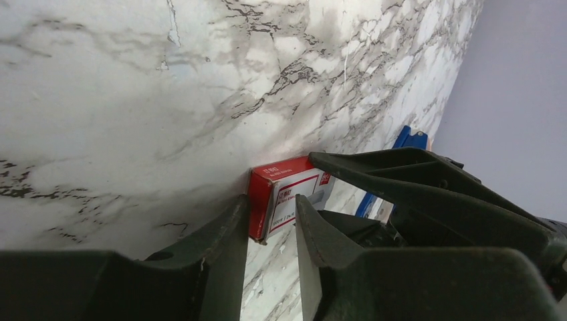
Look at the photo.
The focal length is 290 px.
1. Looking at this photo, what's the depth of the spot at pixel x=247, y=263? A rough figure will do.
18 centimetres
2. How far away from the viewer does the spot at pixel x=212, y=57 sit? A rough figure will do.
11 centimetres
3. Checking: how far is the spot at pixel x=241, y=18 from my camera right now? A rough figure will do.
11 centimetres
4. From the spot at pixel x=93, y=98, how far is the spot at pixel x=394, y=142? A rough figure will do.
36 centimetres
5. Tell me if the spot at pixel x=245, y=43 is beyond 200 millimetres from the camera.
Nope
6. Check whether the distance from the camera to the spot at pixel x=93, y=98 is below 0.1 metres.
Yep
